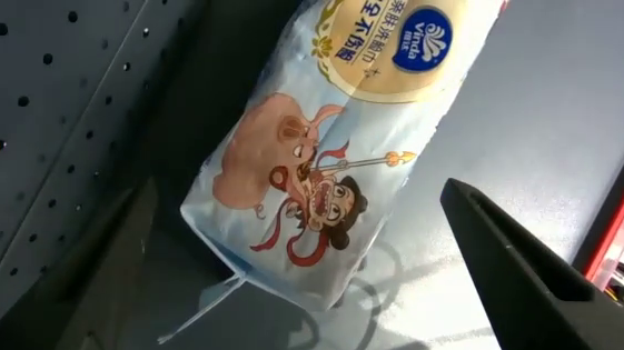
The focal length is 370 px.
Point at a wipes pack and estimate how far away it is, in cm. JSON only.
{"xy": [303, 189], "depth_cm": 13.1}
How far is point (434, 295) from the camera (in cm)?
21.7
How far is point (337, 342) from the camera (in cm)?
22.8
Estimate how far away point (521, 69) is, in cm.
21.4
